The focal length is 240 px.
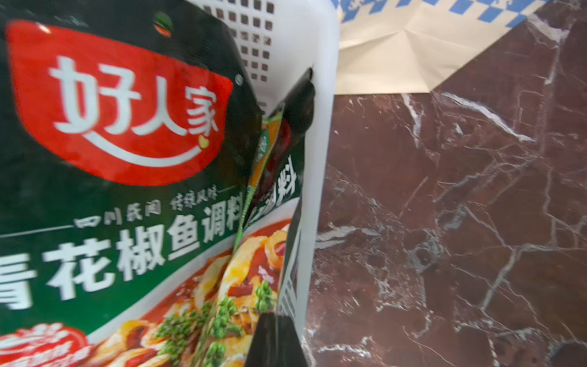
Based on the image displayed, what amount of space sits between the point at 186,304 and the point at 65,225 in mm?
90

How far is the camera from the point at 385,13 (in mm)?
201

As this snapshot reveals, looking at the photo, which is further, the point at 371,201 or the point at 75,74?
the point at 371,201

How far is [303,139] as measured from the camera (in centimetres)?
16.8

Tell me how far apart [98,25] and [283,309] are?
144mm

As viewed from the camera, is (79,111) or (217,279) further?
(217,279)

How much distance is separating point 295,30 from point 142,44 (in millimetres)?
132

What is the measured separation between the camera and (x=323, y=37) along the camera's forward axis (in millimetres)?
182

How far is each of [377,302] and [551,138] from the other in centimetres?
30.1

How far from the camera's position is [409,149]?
30.0 centimetres

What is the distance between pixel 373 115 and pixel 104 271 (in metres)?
0.291

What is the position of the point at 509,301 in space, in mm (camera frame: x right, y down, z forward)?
(250, 128, 293)

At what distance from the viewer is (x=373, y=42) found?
233mm

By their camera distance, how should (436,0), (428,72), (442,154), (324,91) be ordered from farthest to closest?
(442,154) > (428,72) > (436,0) > (324,91)

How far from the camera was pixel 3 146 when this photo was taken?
0.267 feet

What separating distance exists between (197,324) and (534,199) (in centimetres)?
40.3

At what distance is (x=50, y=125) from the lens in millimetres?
90

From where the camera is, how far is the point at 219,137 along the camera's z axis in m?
0.160

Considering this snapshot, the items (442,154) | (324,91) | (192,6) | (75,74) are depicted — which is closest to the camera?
(75,74)

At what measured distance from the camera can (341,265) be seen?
26.8cm

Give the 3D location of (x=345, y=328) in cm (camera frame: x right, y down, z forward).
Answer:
(5.6, 14.7, 26.0)

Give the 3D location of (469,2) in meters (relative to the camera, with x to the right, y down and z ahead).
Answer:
(0.134, -0.129, 0.198)
